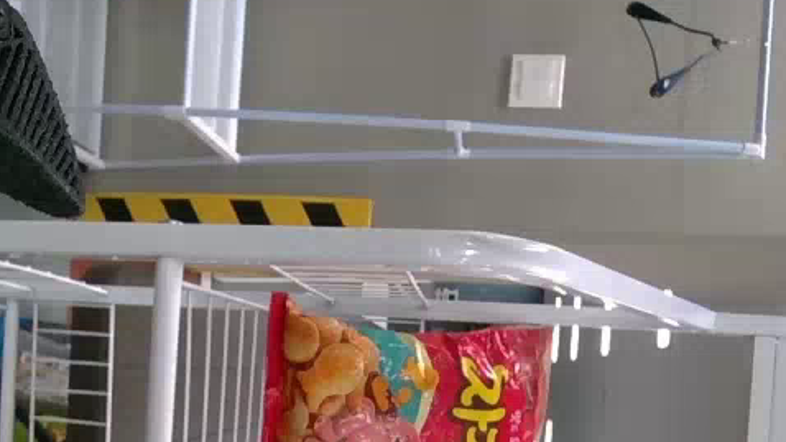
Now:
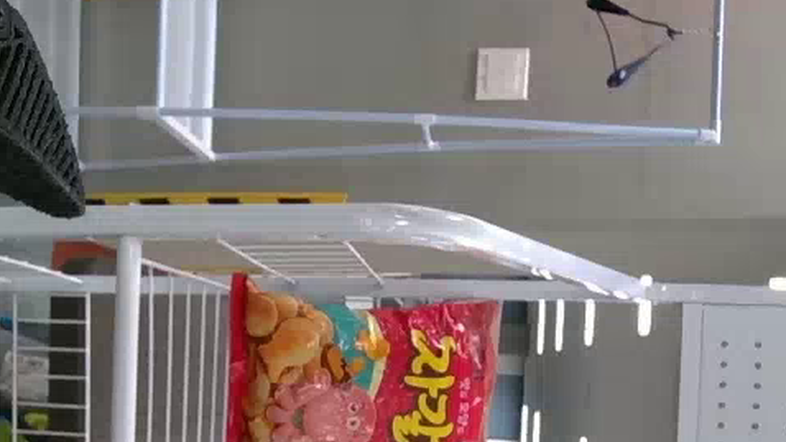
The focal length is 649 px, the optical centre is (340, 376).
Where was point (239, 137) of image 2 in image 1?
[264, 138]
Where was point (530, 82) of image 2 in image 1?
[565, 90]
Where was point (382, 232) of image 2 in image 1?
[451, 263]
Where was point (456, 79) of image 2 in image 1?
[488, 86]
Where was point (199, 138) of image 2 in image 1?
[224, 139]
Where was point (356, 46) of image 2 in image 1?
[386, 49]
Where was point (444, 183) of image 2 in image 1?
[473, 191]
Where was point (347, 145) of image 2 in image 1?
[375, 150]
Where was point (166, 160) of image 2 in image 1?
[192, 160]
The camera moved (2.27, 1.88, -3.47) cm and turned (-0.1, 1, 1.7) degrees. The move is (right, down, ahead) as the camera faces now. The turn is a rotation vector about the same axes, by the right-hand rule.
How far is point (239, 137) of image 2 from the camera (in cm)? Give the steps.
In image 1: (264, 138)
Lens distortion: small
With the camera's turn undone = (264, 138) rotated by (0.1, -1, -1.7) degrees = (245, 139)
Parallax in x = 245 - 239 = 6 px, too small to triangulate
Depth by eye ≈ 163.2 cm
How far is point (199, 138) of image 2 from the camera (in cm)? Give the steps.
In image 1: (224, 139)
Lens distortion: small
With the camera's turn undone = (224, 139) rotated by (0.1, -1, -1.7) degrees = (205, 141)
Parallax in x = 205 - 199 = 6 px, too small to triangulate
Depth by eye ≈ 145.3 cm
